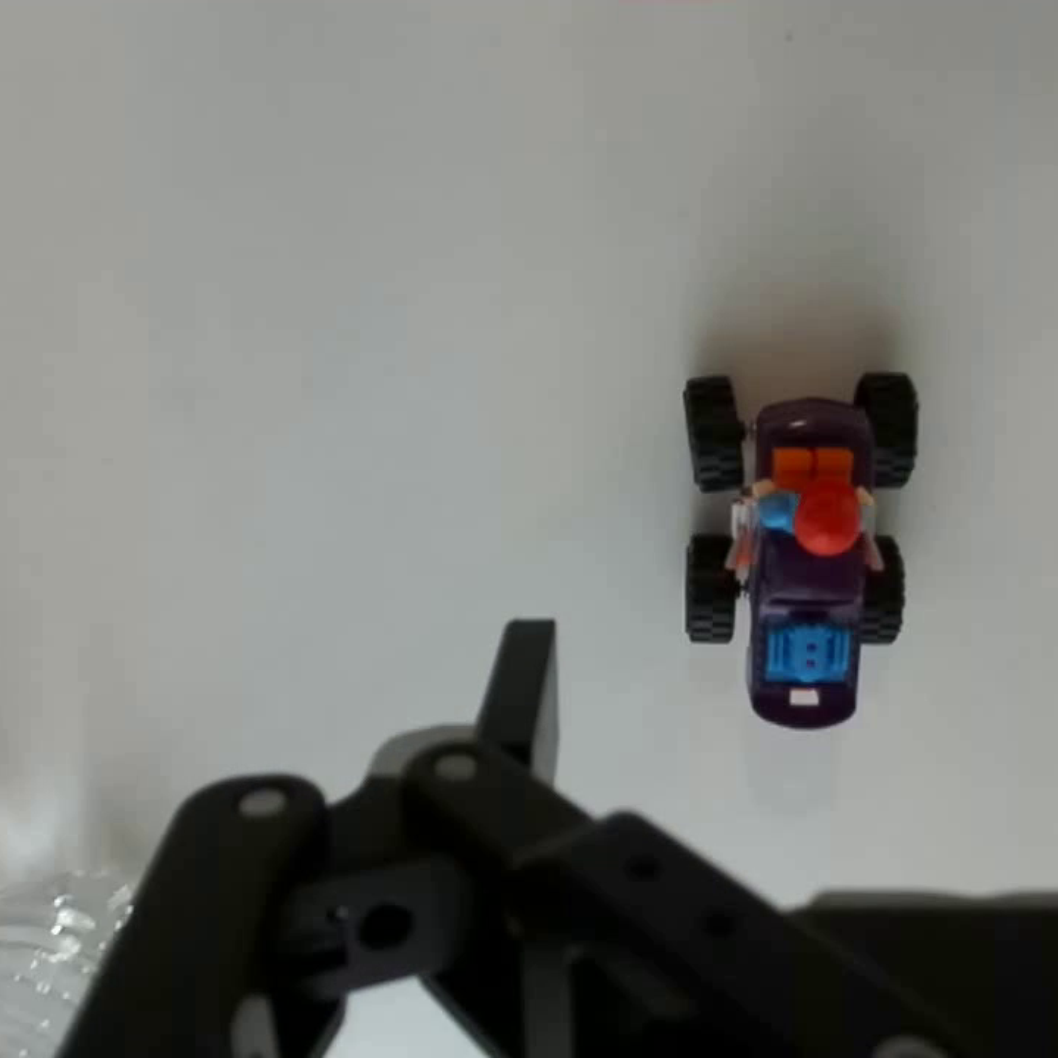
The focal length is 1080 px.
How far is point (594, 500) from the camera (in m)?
0.278
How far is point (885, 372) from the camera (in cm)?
25.5
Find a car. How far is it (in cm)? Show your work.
Pixel: (801, 556)
Endpoints: (800, 400), (802, 728)
Size in the image = √((802 - 800)² + (728 - 400)²) = 328 px
Real size ≈ 7.4 cm
Distance from the camera = focal length · real size / size in the image = 1080 · 7.4 / 328 = 24.4 cm
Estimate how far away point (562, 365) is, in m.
0.267
